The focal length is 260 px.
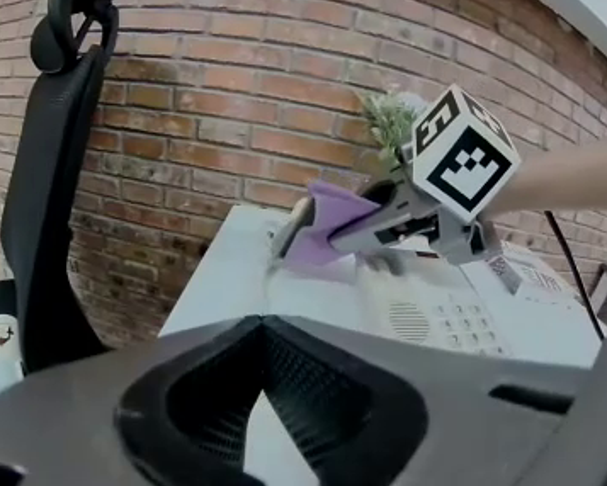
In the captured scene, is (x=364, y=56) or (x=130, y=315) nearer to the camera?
(x=364, y=56)

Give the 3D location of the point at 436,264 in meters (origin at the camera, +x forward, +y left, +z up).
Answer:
(0.343, -0.179, -0.032)

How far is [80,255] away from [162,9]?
721 mm

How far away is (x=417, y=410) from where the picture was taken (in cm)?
5.8

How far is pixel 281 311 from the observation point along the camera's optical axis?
29.6 centimetres

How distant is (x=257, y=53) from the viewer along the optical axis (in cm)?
42.9

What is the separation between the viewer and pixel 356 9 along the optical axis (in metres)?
0.405

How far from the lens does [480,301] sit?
1.008 feet

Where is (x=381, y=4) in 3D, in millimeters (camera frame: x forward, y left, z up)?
(403, -193, 492)

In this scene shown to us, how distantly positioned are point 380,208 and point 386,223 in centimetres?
2.8

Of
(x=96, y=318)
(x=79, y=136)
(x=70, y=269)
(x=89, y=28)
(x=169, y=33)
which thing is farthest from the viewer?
(x=96, y=318)

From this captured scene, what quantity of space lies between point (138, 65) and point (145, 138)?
173 mm

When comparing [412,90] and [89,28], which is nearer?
[89,28]

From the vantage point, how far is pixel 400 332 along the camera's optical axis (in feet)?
0.815

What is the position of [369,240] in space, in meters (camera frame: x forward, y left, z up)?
(0.267, -0.068, 0.002)

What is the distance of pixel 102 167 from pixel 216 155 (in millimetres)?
308

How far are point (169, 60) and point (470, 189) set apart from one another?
58.5 cm

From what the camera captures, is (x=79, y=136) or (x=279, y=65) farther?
(x=279, y=65)

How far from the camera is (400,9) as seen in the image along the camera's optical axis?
411 millimetres

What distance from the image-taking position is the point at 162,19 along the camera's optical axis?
36.4cm

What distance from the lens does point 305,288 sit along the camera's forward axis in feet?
1.145

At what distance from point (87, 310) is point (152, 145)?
65.2cm

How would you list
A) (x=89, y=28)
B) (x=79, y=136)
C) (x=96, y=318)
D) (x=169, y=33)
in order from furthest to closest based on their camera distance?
(x=96, y=318), (x=169, y=33), (x=89, y=28), (x=79, y=136)
